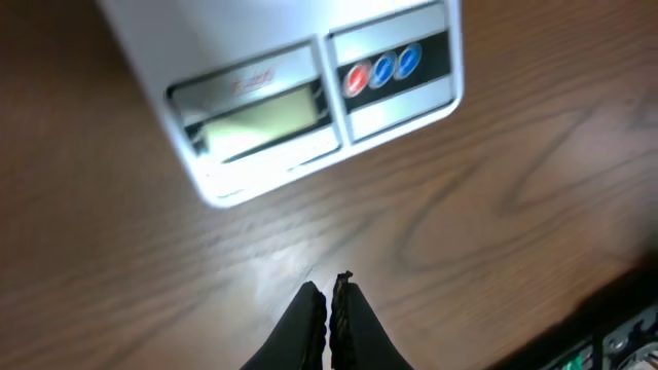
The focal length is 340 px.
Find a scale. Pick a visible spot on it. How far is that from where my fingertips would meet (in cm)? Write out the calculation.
Where the fingertips would meet: at (328, 303), depth ≈ 9.5 cm
Scale: at (286, 82), depth ≈ 15.1 cm
Ahead = object depth − fingertip depth = 15.1 − 9.5 = 5.6 cm
Right of the fingertips ≈ -2.0 cm
Down from the fingertips ≈ -8.0 cm
Distance = √(ahead² + right² + down²) = √(5.6² + (-2.0)² + (-8.0)²) = 10.0 cm
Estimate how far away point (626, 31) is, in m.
0.241
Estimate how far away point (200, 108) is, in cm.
14.2
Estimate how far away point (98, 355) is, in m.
0.179
